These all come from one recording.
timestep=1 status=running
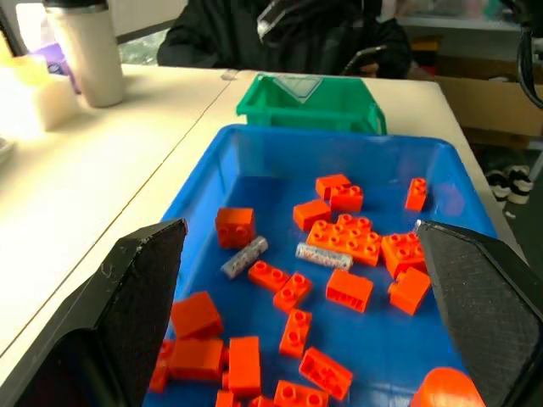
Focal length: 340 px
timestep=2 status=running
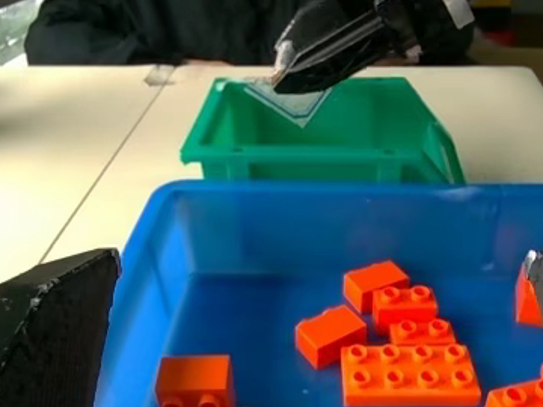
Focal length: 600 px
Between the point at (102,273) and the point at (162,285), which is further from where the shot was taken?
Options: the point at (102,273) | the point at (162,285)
the point at (162,285)
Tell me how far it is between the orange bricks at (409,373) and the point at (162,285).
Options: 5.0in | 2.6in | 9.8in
5.0in
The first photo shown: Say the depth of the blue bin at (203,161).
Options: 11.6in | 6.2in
11.6in
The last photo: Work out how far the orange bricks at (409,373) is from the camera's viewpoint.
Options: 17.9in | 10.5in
10.5in
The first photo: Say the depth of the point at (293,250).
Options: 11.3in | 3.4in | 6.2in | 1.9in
11.3in
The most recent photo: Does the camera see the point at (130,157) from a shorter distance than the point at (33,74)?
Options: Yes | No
Yes
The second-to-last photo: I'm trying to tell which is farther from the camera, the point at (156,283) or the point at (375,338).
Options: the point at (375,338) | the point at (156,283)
the point at (375,338)
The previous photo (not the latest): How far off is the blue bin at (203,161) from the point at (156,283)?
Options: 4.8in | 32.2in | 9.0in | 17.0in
9.0in
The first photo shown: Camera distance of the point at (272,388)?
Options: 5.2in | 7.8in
7.8in
